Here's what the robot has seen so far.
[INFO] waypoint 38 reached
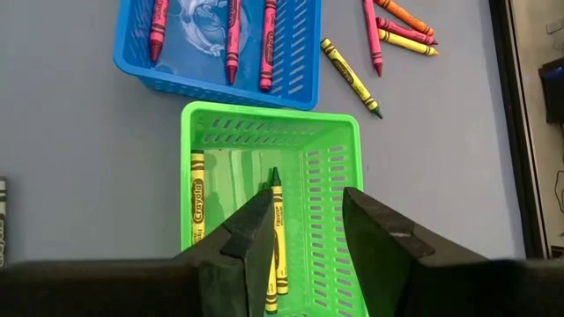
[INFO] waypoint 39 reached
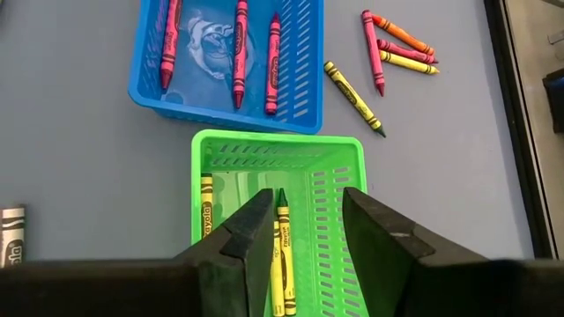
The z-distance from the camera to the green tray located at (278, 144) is 176 millimeters.
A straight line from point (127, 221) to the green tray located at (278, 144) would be 106 millimeters long.
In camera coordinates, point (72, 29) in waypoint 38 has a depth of 174 millimeters.
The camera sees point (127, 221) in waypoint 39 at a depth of 179 millimeters.
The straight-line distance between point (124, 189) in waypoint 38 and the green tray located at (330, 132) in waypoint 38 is 138 millimeters.
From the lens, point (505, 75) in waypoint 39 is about 381 millimeters away.
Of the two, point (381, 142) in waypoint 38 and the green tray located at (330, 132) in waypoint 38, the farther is point (381, 142) in waypoint 38.
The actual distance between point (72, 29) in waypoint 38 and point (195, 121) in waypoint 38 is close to 102 millimeters.
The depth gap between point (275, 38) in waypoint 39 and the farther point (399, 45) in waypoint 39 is 76 millimeters.
